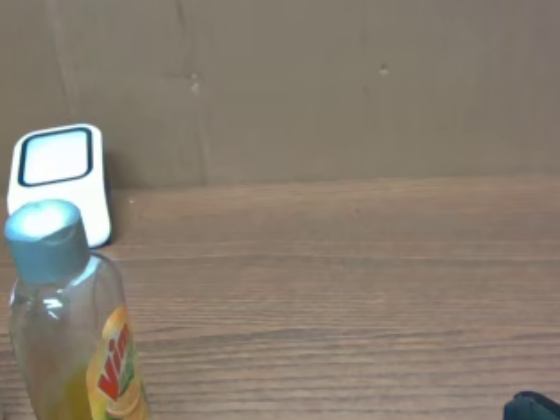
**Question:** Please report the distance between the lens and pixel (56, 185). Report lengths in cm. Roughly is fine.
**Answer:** 52 centimetres

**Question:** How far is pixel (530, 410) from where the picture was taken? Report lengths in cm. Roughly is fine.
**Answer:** 9 centimetres

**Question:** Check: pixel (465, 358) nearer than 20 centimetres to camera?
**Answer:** No

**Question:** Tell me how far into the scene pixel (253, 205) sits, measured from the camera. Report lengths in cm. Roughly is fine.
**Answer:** 60 centimetres

